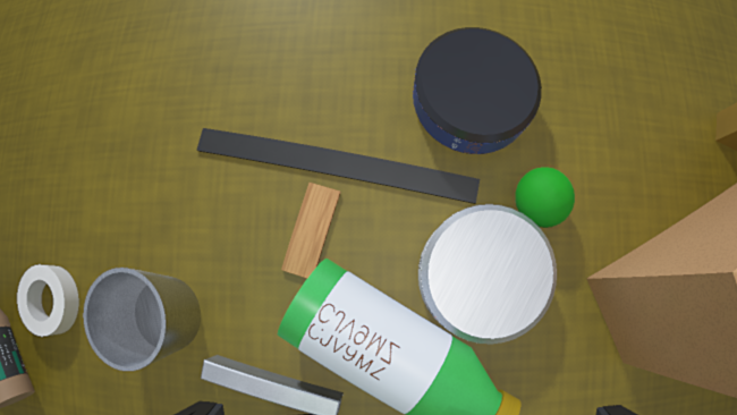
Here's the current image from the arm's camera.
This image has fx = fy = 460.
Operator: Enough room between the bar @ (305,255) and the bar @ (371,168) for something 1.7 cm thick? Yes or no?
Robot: No
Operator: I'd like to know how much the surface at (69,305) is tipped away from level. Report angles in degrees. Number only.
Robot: 89
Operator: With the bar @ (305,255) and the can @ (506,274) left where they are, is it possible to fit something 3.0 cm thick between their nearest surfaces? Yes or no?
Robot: Yes
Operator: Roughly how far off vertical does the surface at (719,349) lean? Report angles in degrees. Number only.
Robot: 0
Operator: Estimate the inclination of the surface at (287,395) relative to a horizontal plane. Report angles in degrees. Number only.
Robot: 1
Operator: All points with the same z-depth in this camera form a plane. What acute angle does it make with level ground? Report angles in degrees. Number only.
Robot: 10
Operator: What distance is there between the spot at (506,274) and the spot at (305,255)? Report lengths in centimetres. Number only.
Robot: 12.9
